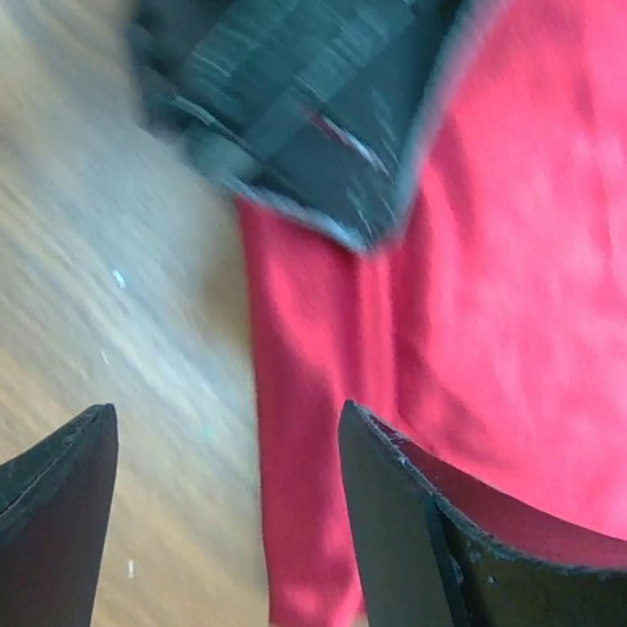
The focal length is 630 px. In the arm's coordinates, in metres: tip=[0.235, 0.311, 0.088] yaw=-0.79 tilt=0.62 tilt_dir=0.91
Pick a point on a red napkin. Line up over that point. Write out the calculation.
Red napkin: pixel (541, 333)
Going straight down, the gripper lands at: (247, 338)
Gap right in the image ≈ 0.099 m
Gap up in the image ≈ 0.005 m
Image right, in the arm's axes = (cos(yaw), sin(yaw)) = (cos(-0.79), sin(-0.79)) = (0.704, -0.710)
Image up, in the arm's axes = (-sin(yaw), cos(yaw)) = (0.710, 0.704)
Move = gap right × image right + gap up × image up = 0.099 × (0.704, -0.710) + 0.005 × (0.710, 0.704) = (0.073, -0.067) m
New position = tip + move = (0.235, 0.311) + (0.073, -0.067) = (0.308, 0.244) m
Length of the move = √(0.073² + (-0.067)²) = 0.099 m
Lined up to begin with (within 0.02 m)? 0.099 ≥ 0.02, so no
